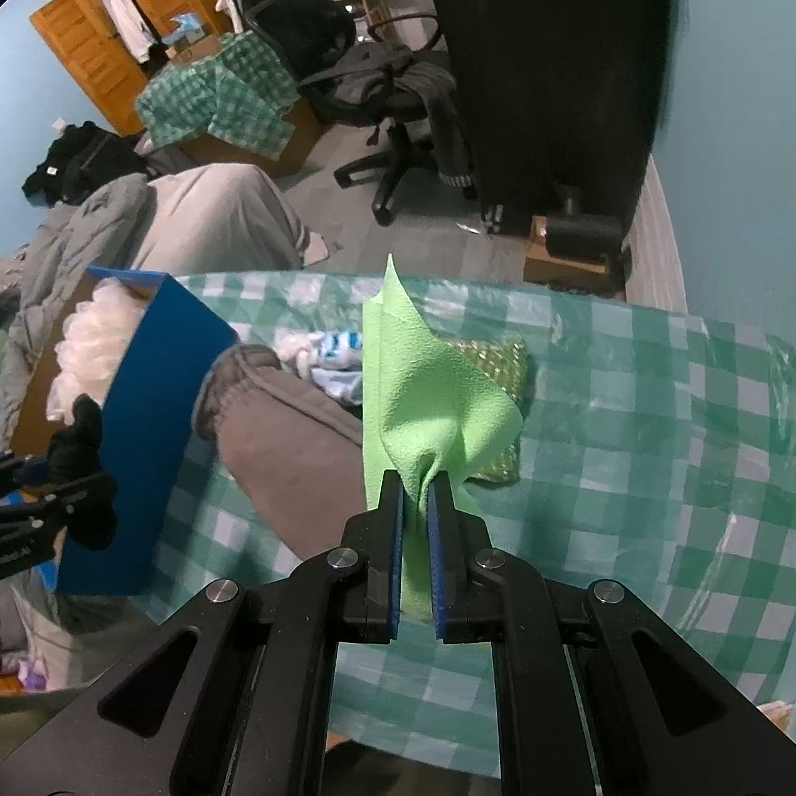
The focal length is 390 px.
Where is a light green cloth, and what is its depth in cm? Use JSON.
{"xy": [433, 412], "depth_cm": 12.6}
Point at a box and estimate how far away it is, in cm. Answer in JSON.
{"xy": [178, 341], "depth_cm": 30.4}
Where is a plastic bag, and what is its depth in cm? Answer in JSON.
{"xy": [98, 332], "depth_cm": 28.2}
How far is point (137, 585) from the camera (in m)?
0.286
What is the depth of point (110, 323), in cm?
29.1
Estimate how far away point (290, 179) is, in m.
1.630
